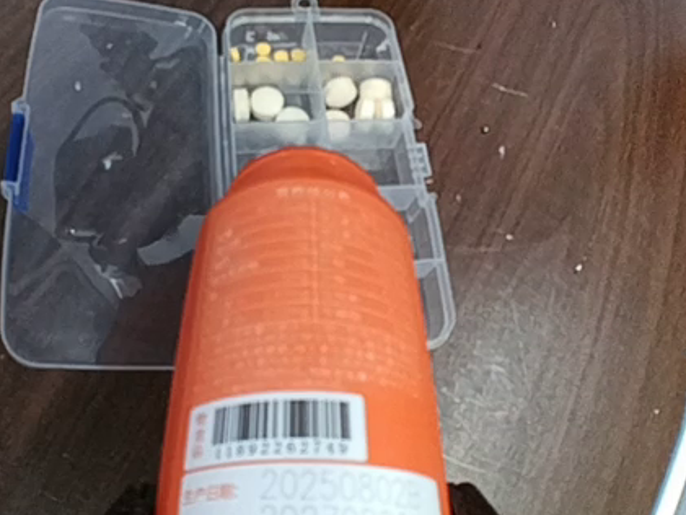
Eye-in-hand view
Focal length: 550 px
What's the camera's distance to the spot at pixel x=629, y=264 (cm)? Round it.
Somewhere near 21 cm.
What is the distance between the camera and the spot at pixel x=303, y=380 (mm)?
About 78 mm from the camera.
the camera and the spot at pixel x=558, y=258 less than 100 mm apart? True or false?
false
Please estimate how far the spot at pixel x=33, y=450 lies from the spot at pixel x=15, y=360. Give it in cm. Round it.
It's about 3 cm.
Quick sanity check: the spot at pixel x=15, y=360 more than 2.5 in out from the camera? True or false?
true
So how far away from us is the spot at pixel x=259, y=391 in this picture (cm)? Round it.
That's 8 cm.
